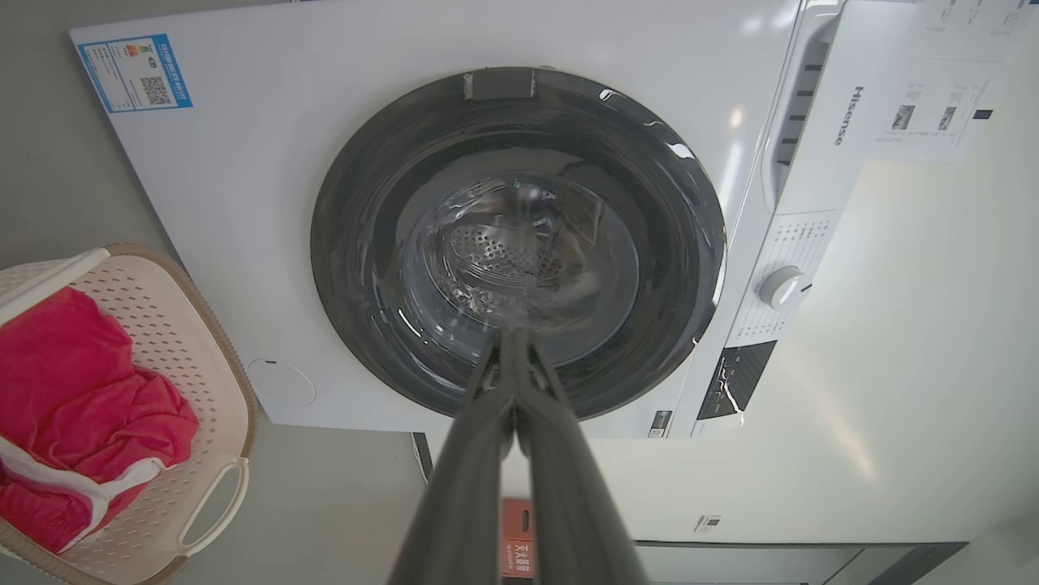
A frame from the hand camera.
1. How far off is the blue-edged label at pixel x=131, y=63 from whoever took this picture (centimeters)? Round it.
38 centimeters
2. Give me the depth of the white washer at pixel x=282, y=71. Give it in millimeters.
376 millimeters
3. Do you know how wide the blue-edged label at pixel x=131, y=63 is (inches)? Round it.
3 inches
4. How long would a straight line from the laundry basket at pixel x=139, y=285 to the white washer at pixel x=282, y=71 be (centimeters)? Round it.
26 centimeters
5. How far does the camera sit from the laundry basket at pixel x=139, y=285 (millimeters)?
382 millimeters
